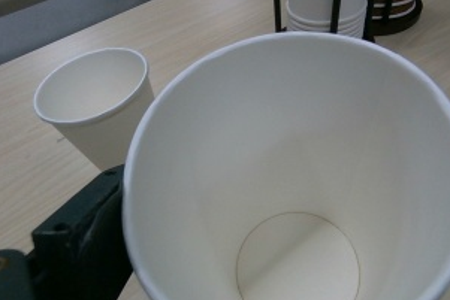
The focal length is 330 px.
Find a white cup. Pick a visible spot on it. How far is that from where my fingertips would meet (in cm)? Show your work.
Where the fingertips would meet: pixel (281, 175), depth: about 11.4 cm
White cup: pixel (94, 94), depth: about 23.8 cm
Ahead = object depth - fingertip depth = 23.8 - 11.4 = 12.4 cm
Right of the fingertips: about -12.7 cm
Down from the fingertips: about -5.1 cm
Straight-line distance = sqrt(ahead^2 + right^2 + down^2) = sqrt(12.4^2 + (-12.7)^2 + (-5.1)^2) = 18.5 cm
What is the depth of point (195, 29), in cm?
43.4
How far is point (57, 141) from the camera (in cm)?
32.0
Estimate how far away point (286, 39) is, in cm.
9.0
